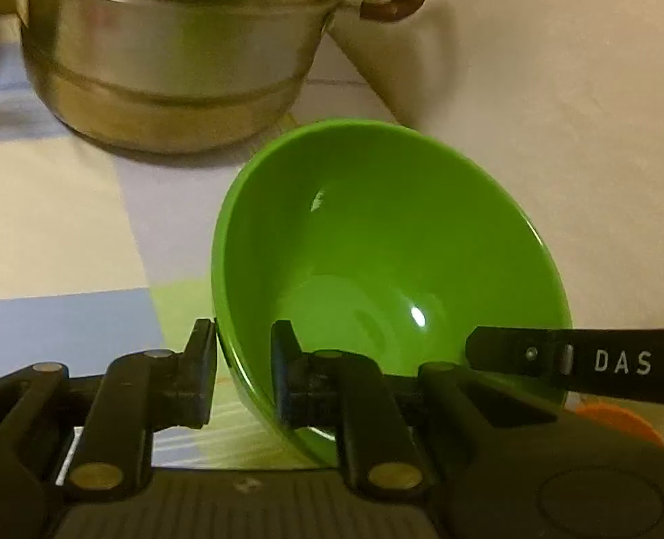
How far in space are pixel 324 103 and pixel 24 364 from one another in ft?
1.210

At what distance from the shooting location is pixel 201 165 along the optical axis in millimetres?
387

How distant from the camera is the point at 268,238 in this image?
197 mm

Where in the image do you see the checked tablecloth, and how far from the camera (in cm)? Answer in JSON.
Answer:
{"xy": [1, 219], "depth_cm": 29.4}

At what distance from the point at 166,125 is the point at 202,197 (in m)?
0.063

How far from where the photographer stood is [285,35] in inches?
12.68

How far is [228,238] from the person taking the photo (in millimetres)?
154

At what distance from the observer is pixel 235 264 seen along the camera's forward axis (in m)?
0.167

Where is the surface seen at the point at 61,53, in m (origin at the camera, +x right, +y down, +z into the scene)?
(-0.183, -0.146, 0.288)

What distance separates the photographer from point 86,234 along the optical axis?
31.5 centimetres

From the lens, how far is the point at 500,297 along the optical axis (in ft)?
0.707

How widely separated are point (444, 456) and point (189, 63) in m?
0.294

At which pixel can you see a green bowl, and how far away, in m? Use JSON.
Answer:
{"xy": [390, 267], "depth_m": 0.234}

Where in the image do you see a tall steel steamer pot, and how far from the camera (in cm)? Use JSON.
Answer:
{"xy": [192, 1], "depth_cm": 26.6}

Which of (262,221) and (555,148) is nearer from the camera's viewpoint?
(262,221)

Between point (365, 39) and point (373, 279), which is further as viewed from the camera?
point (365, 39)

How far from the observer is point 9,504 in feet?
0.160

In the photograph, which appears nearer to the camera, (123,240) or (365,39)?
(123,240)

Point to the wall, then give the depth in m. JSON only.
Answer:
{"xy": [601, 117], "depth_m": 0.338}

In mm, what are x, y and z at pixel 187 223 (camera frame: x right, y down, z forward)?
(-103, -32, 352)

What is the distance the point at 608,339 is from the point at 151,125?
1.017ft
